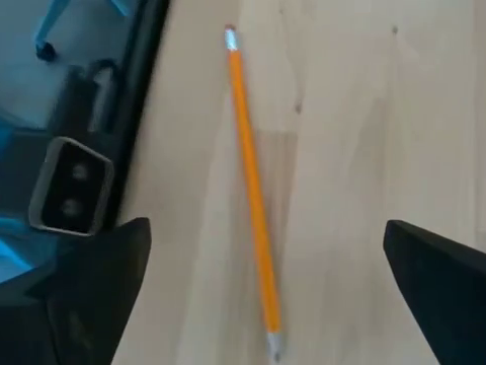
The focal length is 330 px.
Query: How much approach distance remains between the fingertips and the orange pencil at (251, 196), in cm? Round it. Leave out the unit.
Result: 7
